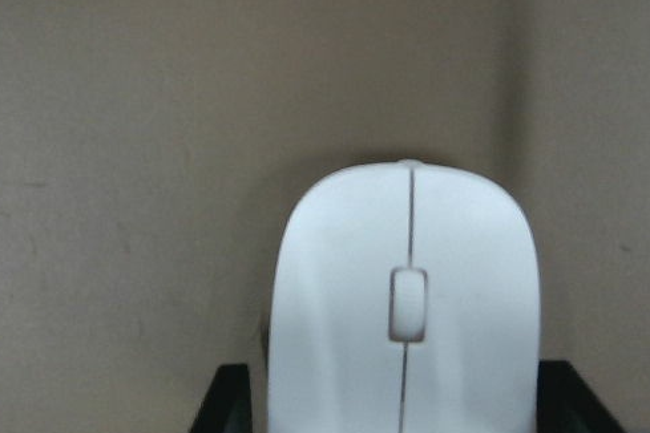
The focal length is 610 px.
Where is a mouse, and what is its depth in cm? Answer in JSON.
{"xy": [406, 315], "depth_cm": 12.9}
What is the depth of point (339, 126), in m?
0.140
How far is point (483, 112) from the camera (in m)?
0.138
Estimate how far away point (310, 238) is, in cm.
13.0
